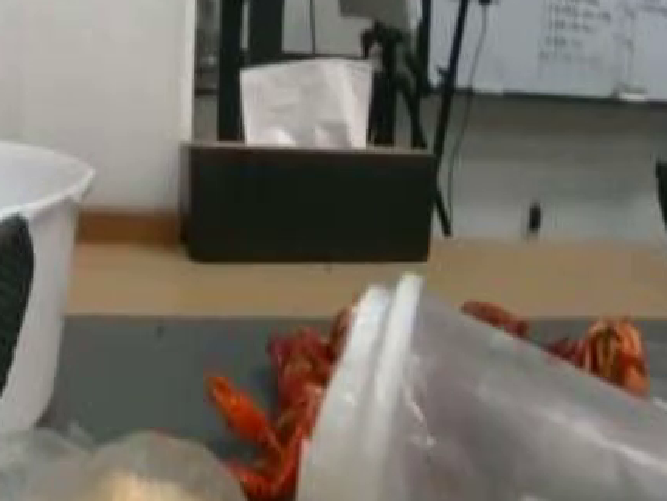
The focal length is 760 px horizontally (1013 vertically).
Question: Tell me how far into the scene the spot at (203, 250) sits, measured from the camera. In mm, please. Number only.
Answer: 679

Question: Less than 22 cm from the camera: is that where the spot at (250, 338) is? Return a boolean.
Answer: false

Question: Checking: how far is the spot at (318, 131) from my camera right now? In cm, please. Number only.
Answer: 74.5

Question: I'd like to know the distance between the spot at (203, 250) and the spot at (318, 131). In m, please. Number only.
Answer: 0.150

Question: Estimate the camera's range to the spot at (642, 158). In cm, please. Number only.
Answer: 311.1

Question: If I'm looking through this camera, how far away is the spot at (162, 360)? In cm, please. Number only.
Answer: 47.3

